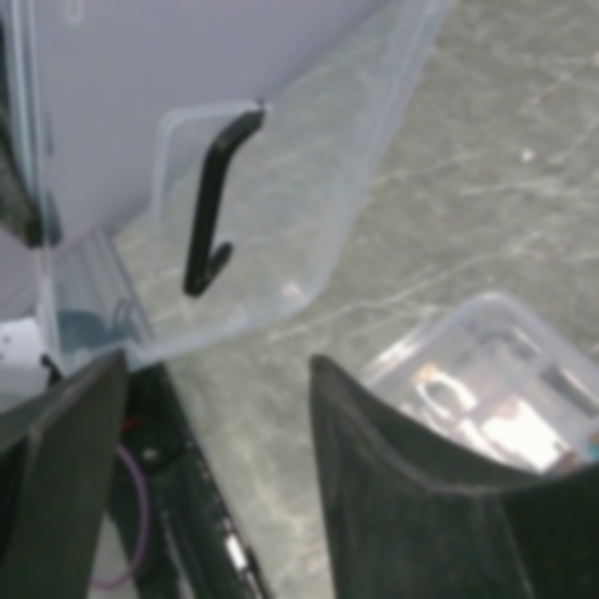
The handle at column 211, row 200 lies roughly 2.7 inches from the fingertips.
